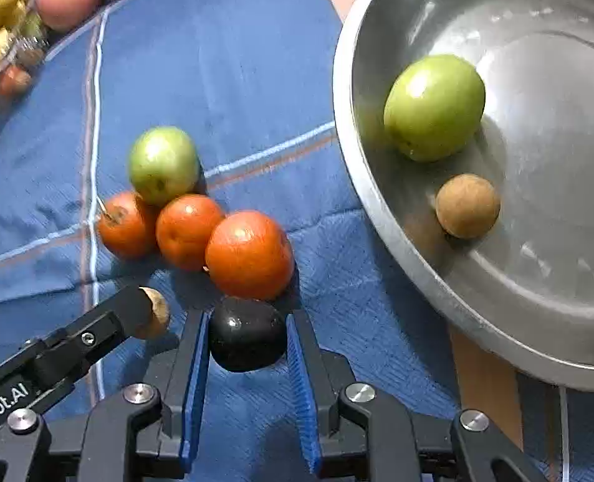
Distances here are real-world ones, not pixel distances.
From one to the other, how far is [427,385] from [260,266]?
93 millimetres

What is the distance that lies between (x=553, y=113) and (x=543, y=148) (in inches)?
0.90

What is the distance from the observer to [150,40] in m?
0.258

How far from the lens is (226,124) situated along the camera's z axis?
21.7 cm

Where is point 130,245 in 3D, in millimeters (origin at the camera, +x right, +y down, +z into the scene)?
(-91, 3, 198)

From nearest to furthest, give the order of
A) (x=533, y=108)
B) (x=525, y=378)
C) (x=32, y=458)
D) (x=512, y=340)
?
(x=32, y=458) → (x=512, y=340) → (x=525, y=378) → (x=533, y=108)

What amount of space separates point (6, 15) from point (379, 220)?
0.413 meters

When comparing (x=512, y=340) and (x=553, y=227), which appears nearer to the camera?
(x=512, y=340)

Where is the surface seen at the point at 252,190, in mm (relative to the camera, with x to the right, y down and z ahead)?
(-24, -27, 204)

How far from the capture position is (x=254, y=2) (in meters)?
0.228

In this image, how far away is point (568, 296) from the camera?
14.1cm

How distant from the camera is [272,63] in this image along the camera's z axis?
0.702 feet

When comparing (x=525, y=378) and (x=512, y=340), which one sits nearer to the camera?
(x=512, y=340)

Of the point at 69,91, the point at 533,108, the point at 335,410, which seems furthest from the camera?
the point at 69,91

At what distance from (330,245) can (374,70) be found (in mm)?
88

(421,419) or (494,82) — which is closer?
(421,419)

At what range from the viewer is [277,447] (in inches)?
6.77

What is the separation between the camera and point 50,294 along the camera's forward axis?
242mm

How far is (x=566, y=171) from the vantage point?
15.4cm

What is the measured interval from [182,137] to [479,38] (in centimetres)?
17.7

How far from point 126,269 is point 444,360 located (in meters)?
0.187

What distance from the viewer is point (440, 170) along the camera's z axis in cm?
17.4

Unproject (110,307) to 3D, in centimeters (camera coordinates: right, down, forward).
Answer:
(-7.4, 2.8, 13.9)
